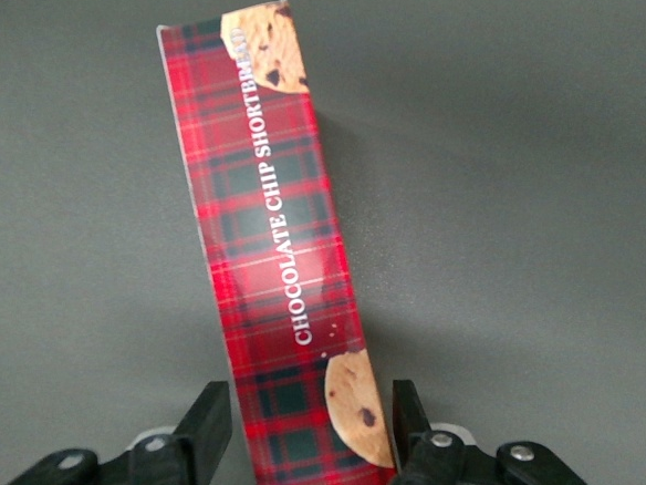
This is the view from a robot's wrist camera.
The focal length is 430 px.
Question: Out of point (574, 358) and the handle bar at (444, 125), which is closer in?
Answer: The camera can't see the handle bar from here.

Question: Give me the range from the camera to point (273, 63).
Answer: Around 126 millimeters.

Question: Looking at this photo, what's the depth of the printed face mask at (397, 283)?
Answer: I can't find the printed face mask in this picture.

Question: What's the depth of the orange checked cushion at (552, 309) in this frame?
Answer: I'd need a view that shows the orange checked cushion, and this one doesn't.

Question: Find the red cookie box. Give the pixel, then the depth in mm.
Answer: (273, 250), 120 millimeters

